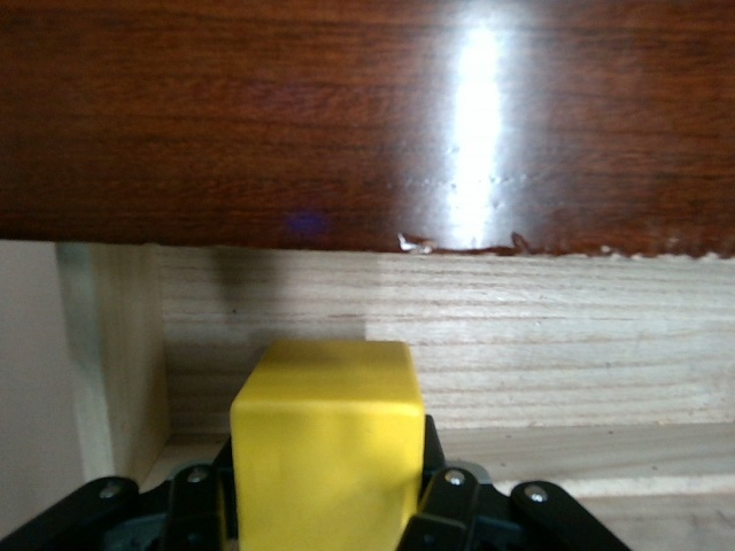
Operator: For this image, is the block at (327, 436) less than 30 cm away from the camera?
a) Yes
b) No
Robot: a) Yes
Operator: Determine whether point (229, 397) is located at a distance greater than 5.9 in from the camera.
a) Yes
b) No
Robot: a) Yes
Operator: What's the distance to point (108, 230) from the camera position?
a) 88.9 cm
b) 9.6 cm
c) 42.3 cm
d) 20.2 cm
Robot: b) 9.6 cm
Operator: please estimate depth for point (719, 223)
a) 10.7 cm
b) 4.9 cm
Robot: a) 10.7 cm
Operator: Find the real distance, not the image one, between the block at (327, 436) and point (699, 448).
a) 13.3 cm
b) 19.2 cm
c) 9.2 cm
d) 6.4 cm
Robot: b) 19.2 cm
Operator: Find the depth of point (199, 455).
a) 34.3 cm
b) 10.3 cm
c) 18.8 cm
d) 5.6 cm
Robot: c) 18.8 cm
